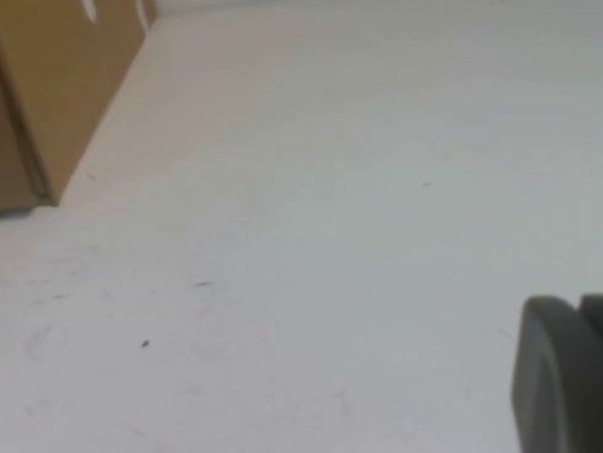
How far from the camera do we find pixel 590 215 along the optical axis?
0.401 metres

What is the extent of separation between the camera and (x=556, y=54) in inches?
22.59

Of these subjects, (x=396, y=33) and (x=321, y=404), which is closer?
(x=321, y=404)

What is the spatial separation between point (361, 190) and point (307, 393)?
16.3 cm

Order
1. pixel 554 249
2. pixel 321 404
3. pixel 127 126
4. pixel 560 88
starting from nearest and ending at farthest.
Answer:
1. pixel 321 404
2. pixel 554 249
3. pixel 560 88
4. pixel 127 126

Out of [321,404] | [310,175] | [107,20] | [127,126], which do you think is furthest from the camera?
[107,20]

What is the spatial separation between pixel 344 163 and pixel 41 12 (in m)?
0.225

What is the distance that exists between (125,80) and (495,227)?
1.280ft

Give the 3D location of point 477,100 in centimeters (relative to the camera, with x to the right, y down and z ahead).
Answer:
(12.5, -8.9, 53.0)

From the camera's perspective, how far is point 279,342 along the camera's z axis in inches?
13.88

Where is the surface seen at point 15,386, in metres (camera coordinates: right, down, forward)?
(-0.136, 0.076, 0.353)

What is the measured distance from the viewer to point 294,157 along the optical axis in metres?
0.501

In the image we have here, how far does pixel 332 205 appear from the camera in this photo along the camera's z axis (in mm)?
445

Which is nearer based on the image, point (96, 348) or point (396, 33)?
point (96, 348)

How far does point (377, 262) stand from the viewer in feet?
1.289

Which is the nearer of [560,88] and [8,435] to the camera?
[8,435]

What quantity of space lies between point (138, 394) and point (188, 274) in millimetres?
86

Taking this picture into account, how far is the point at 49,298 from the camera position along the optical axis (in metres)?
0.407

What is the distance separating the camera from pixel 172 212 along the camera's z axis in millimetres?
464

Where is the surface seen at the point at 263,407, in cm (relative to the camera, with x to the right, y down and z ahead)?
(-1.6, 7.8, 32.1)

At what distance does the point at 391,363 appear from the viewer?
332mm

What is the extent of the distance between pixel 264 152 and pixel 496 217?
17.3 cm

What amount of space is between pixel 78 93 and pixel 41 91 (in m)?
0.069
